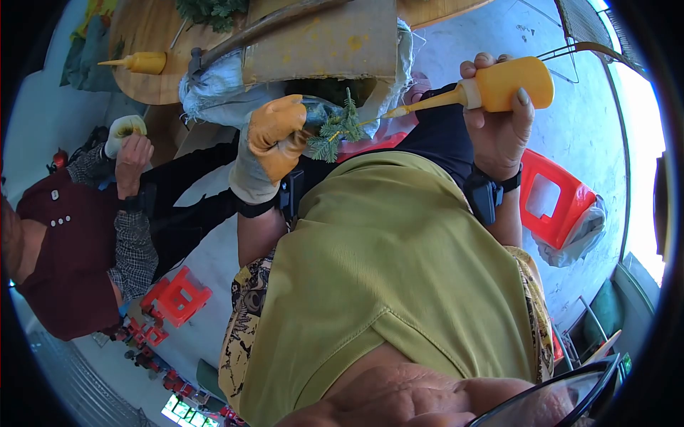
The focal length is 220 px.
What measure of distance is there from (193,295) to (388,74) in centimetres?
223.8

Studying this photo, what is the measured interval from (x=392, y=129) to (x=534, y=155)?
74.4cm

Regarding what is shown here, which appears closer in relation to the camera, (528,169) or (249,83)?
(249,83)

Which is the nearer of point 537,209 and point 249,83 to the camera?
point 249,83

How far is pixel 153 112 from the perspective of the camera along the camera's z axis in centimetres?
130.4

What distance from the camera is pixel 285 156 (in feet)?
0.708

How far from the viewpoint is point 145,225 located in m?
0.325

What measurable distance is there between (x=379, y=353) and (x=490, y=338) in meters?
0.105

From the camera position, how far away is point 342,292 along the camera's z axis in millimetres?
189

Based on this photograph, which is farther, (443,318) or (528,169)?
(528,169)

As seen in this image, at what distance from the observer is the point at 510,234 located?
24.3cm

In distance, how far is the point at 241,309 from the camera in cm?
21.8

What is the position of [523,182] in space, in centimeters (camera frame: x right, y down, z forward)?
(91.8, -11.8, 77.0)

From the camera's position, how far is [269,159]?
20.8 centimetres

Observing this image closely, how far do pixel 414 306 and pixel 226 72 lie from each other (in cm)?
40.9

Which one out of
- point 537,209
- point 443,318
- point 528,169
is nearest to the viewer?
point 443,318

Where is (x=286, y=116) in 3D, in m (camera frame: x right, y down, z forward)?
(-0.043, -0.080, 0.182)

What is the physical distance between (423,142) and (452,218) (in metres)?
0.296

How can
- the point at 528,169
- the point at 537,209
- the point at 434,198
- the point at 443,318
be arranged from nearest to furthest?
the point at 443,318 → the point at 434,198 → the point at 528,169 → the point at 537,209

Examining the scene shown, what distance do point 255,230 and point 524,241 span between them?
1.508m

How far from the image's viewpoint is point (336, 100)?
1.836 feet

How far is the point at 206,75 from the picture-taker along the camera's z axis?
28.4 centimetres

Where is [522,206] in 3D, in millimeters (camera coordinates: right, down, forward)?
(907, 0, 776)
